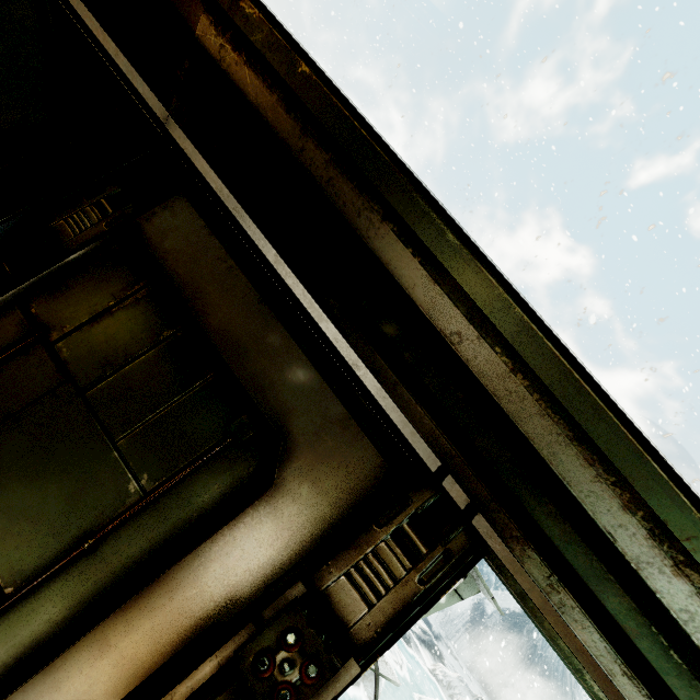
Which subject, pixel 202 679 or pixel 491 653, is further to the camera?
pixel 491 653

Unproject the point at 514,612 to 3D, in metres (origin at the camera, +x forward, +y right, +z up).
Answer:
(39.78, 18.68, -29.84)

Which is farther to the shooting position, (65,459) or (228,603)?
(65,459)

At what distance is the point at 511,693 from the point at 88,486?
159ft

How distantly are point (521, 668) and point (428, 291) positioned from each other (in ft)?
163

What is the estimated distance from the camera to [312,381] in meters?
1.29

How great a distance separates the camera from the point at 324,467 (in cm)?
123

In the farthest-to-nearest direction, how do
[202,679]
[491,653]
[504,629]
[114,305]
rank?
[504,629] > [491,653] > [114,305] > [202,679]

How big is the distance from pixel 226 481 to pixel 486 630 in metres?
48.8

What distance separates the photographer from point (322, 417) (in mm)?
1264

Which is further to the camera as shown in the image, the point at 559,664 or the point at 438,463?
the point at 559,664

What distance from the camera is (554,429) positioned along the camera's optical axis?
0.97 meters

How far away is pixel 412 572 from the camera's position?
1.06 metres

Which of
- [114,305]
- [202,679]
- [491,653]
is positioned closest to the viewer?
[202,679]

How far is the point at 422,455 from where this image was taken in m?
1.22

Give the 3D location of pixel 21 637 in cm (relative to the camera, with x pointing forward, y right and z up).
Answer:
(110, -103, -90)

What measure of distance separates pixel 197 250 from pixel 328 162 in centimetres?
62

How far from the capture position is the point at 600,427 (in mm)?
914

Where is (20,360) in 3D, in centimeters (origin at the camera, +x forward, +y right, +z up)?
(127, -119, -4)

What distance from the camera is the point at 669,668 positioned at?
0.99m

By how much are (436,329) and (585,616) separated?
0.99 metres

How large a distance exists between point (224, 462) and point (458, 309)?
94 cm

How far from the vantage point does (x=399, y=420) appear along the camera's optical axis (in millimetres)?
1233
